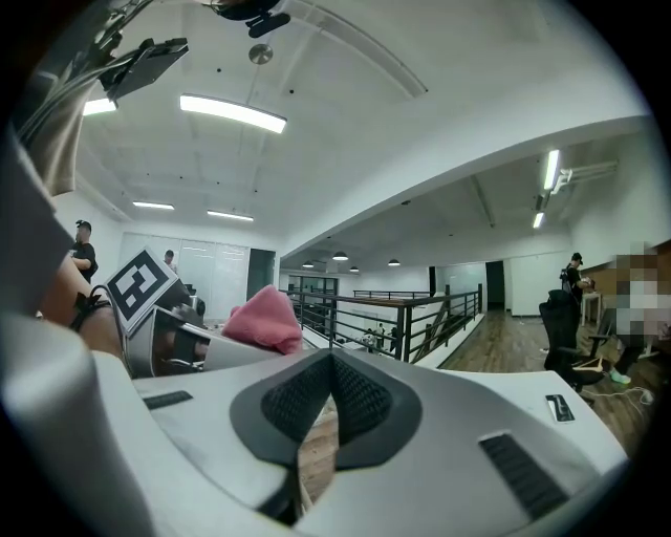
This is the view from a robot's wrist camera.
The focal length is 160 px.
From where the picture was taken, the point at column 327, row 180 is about 291 centimeters away.
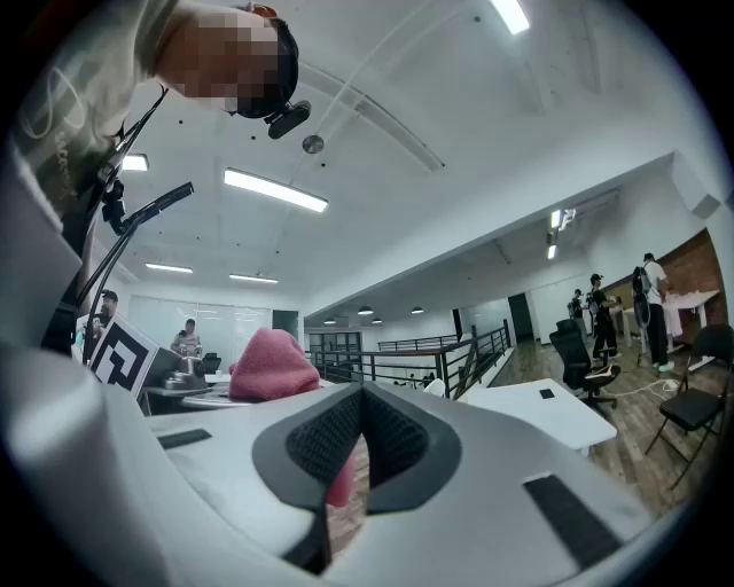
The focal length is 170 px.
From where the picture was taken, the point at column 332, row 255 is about 428 centimeters away.
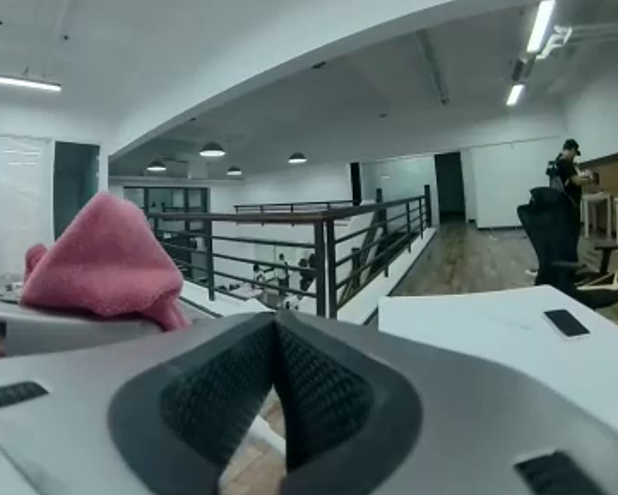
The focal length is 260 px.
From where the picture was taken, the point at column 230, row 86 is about 189 centimeters away.
